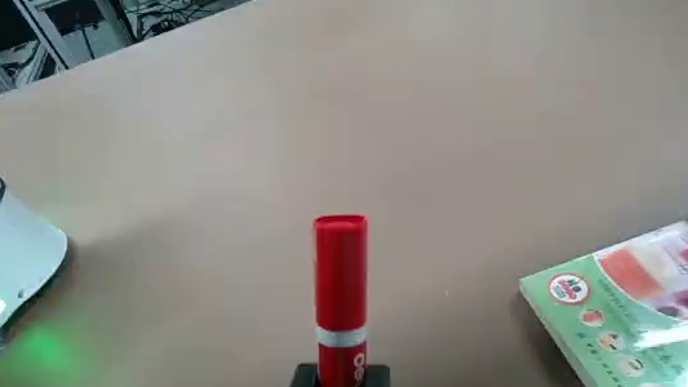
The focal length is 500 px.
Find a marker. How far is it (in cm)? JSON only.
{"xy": [338, 232], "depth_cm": 13.4}
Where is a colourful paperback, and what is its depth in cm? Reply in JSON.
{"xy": [662, 319], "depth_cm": 33.3}
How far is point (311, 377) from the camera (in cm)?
14.3
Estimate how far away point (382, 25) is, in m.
0.823
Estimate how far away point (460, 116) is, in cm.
58.3
